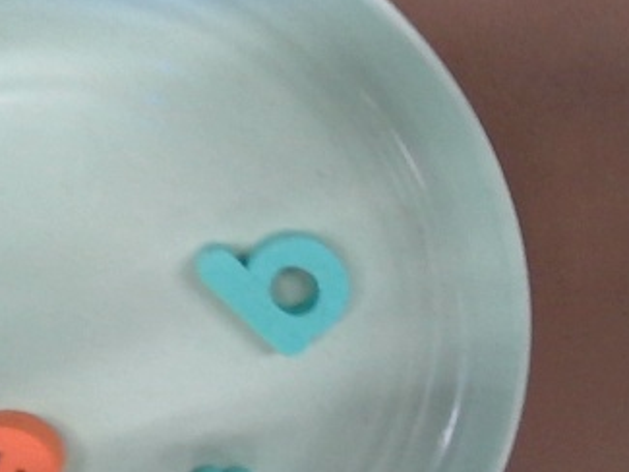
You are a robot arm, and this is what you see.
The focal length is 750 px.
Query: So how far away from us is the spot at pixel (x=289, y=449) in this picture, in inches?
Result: It's roughly 7.1 inches from the lens.
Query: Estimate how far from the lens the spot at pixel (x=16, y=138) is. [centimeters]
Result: Somewhere near 15.4 centimeters.
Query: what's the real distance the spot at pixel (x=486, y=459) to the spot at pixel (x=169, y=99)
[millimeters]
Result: Estimated: 105 millimeters.
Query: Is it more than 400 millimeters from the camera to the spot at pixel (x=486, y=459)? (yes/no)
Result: No.
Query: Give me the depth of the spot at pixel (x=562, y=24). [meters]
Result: Its depth is about 0.169 meters.
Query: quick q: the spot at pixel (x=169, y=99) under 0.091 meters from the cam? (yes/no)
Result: No.
